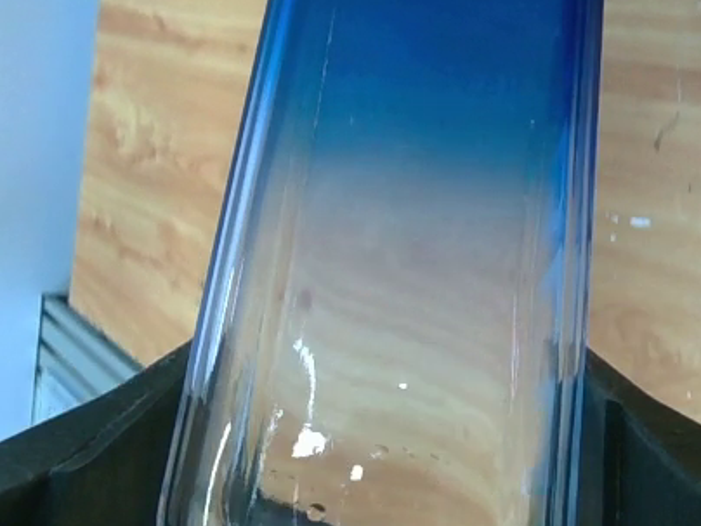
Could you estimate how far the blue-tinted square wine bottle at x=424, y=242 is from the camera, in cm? ~11.4 centimeters.
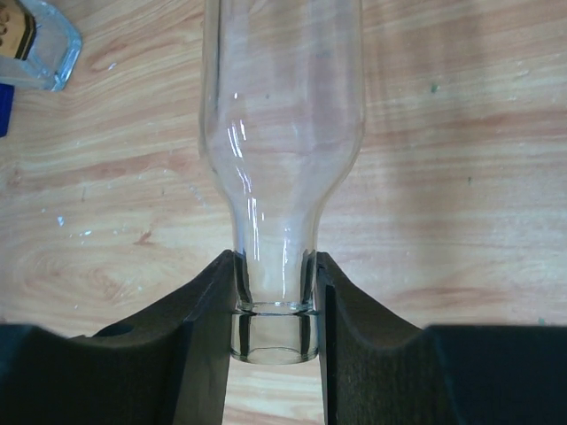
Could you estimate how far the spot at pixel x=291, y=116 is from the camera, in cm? ~12.5 centimeters.
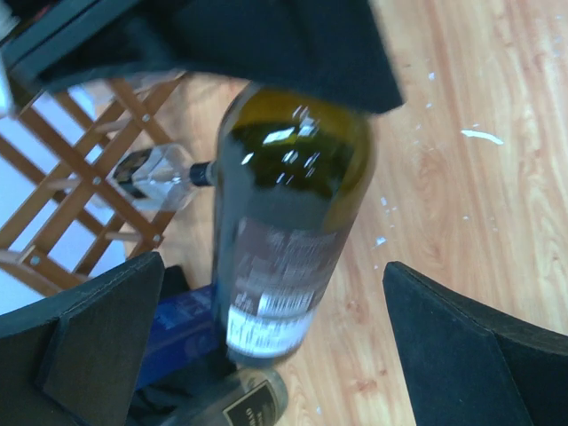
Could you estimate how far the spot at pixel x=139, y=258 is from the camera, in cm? ~13.4 centimeters.
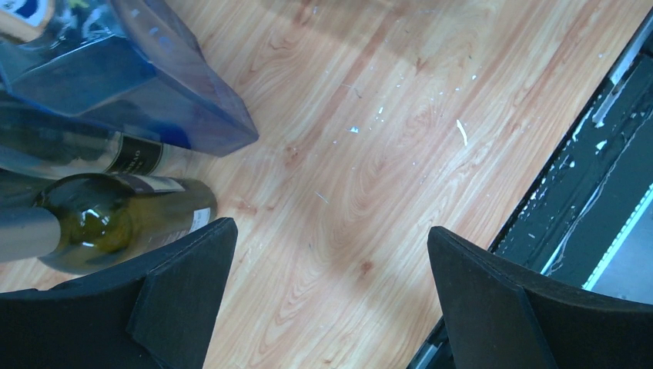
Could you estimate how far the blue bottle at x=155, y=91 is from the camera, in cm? ~18.7 centimeters.
